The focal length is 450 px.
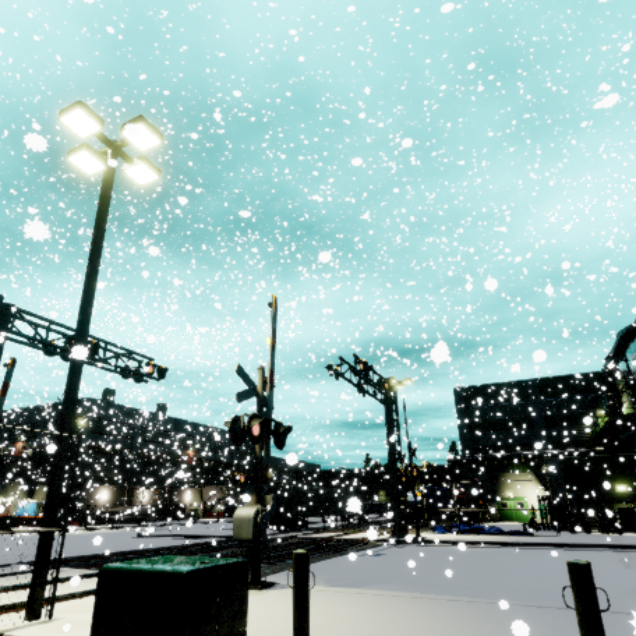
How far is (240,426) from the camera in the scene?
10.7 metres

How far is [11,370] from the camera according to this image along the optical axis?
17540 millimetres

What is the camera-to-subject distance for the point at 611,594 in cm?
1012

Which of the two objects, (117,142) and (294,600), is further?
(117,142)

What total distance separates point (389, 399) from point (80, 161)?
21.6 m

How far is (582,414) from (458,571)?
4115 centimetres

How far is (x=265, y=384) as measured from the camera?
11.9m

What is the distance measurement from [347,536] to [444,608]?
20.1 meters

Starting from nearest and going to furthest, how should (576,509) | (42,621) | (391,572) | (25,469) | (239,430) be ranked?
1. (42,621)
2. (239,430)
3. (391,572)
4. (576,509)
5. (25,469)

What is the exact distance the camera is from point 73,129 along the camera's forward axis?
1007 centimetres

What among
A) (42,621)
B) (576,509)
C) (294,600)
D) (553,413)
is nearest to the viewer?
(294,600)

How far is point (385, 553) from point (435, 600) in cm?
1211

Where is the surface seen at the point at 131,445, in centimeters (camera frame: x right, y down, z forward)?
(-2585, 1794, 5989)

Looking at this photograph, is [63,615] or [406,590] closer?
[63,615]

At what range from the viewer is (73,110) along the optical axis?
9610 millimetres

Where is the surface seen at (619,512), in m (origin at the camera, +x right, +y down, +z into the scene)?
(20.07, 13.14, 29.70)

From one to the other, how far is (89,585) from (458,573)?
10282 mm

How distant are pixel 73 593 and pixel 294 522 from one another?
3366 centimetres

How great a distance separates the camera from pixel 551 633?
6.08 m

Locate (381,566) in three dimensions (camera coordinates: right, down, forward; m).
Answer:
(2.14, 8.59, 14.84)

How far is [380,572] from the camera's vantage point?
44.6 feet

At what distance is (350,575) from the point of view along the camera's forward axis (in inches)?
515

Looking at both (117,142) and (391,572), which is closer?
(117,142)
